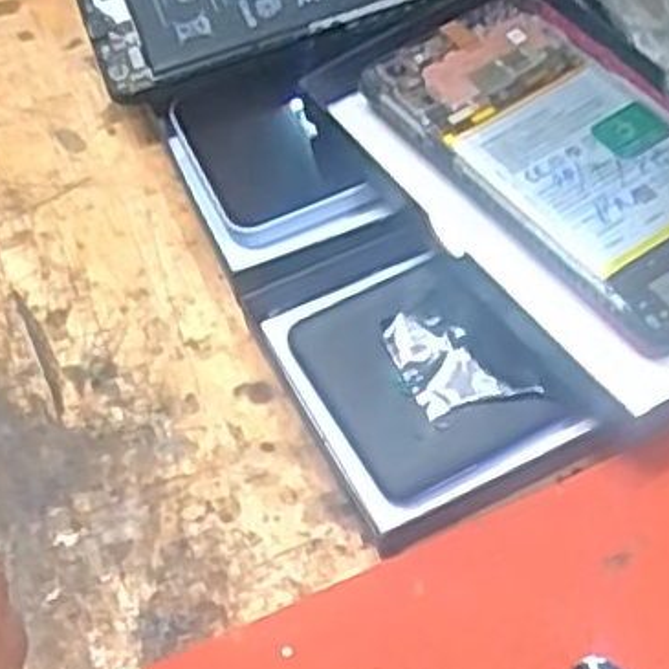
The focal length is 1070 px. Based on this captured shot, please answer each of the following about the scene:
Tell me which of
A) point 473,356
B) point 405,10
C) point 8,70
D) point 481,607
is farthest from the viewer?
point 8,70

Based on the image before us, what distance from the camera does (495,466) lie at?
1.024 feet

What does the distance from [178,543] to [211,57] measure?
0.616 feet

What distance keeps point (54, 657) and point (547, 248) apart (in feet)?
0.628

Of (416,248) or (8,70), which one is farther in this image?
(8,70)

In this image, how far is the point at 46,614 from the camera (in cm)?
30.9

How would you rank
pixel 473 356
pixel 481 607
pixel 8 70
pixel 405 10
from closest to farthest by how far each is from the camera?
pixel 481 607 → pixel 473 356 → pixel 405 10 → pixel 8 70

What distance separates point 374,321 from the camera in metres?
0.349

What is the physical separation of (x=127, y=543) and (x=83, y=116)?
0.190m

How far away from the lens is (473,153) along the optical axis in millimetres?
361

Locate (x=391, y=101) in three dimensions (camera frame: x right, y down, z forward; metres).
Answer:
(0.021, -0.080, 0.384)

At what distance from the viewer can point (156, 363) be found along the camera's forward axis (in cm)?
36.1

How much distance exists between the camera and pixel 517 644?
0.283 metres

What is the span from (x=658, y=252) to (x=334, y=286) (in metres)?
0.107

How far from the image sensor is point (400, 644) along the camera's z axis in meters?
0.287

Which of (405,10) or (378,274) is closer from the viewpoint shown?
(378,274)

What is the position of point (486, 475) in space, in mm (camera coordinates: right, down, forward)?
(45, 42, 310)

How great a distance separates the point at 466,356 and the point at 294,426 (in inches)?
2.33

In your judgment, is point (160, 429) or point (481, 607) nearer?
point (481, 607)

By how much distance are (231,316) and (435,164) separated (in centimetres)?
8.5

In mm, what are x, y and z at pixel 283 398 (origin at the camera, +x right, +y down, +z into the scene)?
(-16, 22, 351)

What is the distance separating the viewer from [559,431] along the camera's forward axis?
317mm

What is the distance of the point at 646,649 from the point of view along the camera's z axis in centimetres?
27.8
